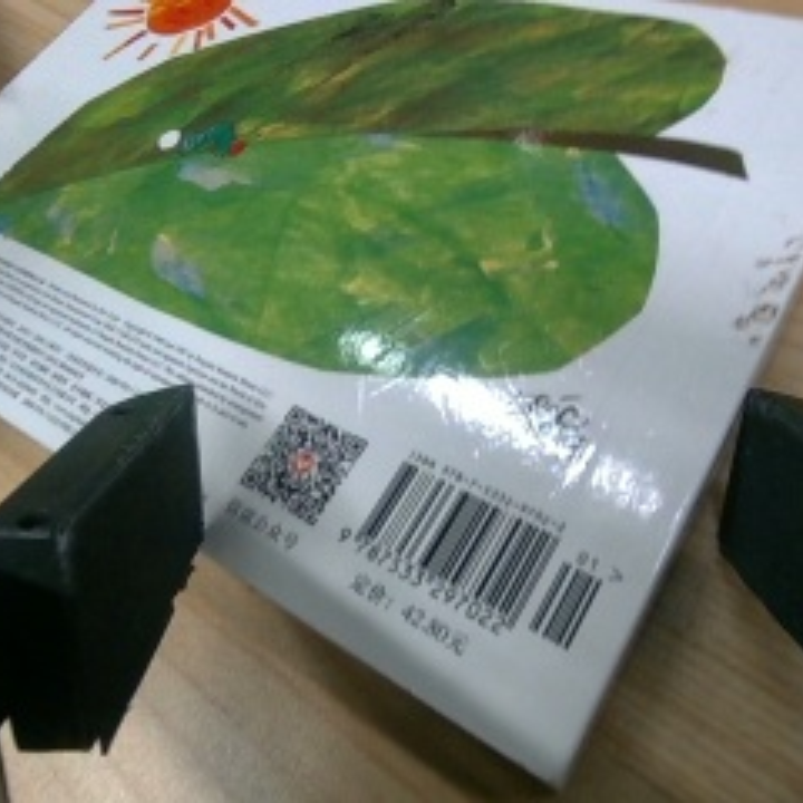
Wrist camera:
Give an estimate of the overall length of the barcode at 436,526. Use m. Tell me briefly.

It's about 0.021 metres long.

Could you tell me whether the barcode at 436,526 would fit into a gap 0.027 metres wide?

Yes

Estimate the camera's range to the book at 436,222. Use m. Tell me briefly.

I'd estimate 0.109 metres.

